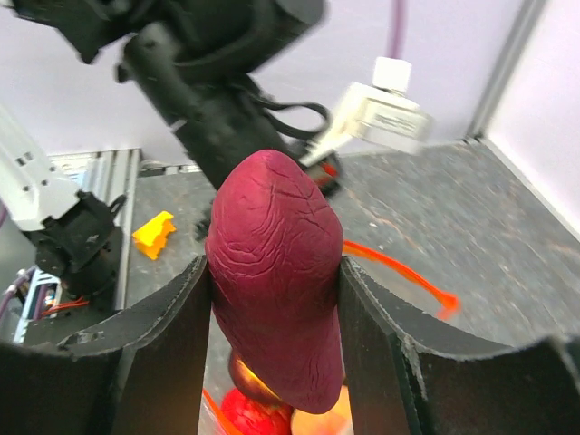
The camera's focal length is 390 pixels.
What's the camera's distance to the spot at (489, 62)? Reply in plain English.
The camera is 77.3 centimetres from the spot at (489, 62).
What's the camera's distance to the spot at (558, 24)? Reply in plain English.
The camera is 66.6 centimetres from the spot at (558, 24).
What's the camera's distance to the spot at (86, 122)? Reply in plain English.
The camera is 69.3 centimetres from the spot at (86, 122).
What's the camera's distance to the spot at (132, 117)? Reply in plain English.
The camera is 70.3 centimetres from the spot at (132, 117).
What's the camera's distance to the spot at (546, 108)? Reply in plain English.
The camera is 70.4 centimetres from the spot at (546, 108).
